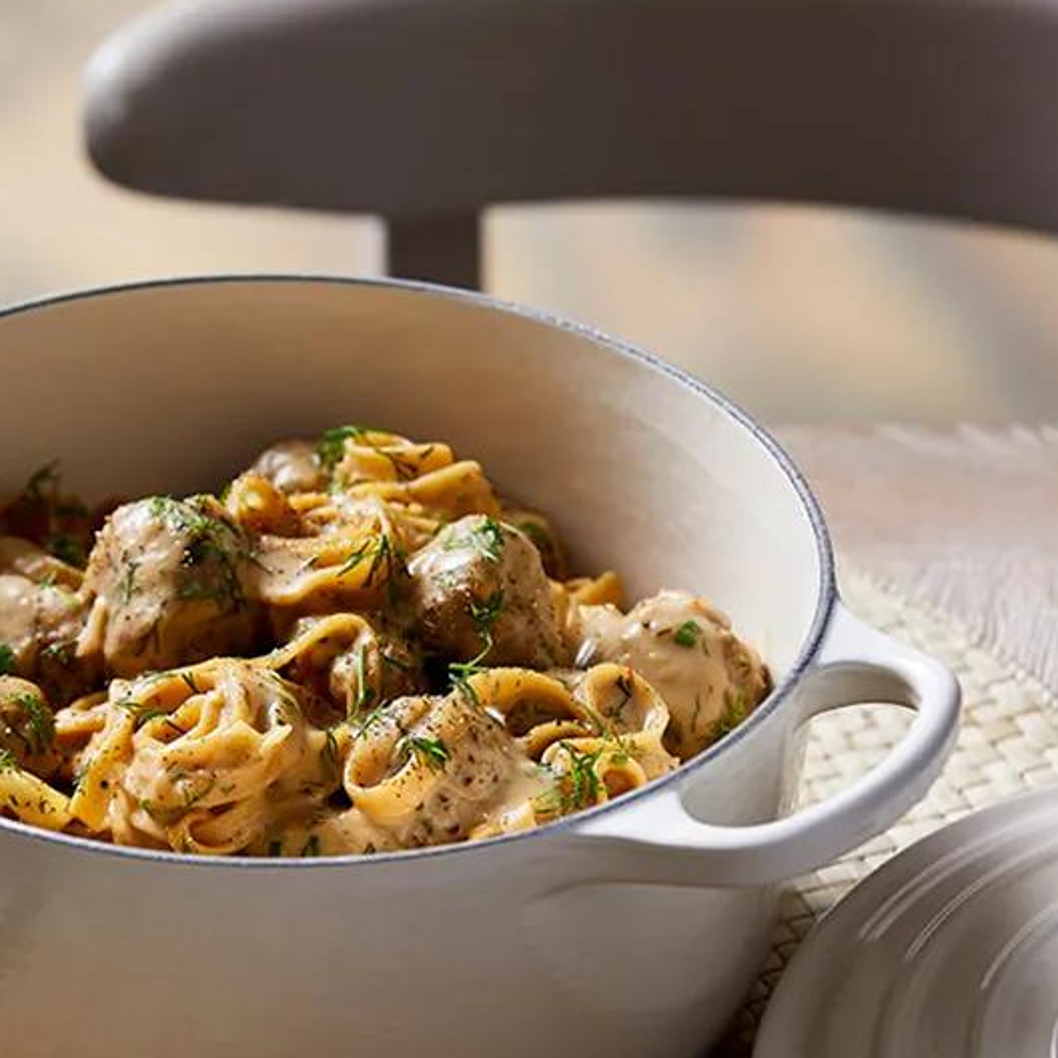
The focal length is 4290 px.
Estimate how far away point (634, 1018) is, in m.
0.903
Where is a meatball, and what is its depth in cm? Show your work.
Position in the image: (680, 662)
Edge pixels: (590, 606), (750, 712)
Span in pixels = sqrt((750 - 590)^2 + (712 - 606)^2) = 192 px
Real span: about 4.4 cm
Distance = focal length * real span / span in pixels = 4290 * 4.4 / 192 = 98.3 cm
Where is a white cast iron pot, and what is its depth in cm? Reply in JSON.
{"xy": [267, 956], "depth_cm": 85.8}
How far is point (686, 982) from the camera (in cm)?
90.9
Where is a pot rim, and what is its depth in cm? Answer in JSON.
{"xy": [297, 862], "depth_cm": 84.5}
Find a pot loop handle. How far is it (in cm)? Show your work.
Position in the image: (812, 826)
Edge pixels: (594, 878), (954, 676)
Span in pixels = sqrt((954 - 594)^2 + (878 - 676)^2) = 413 px
Real span: about 8.3 cm
Distance = focal length * real span / span in pixels = 4290 * 8.3 / 413 = 86.2 cm
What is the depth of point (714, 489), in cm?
103.4
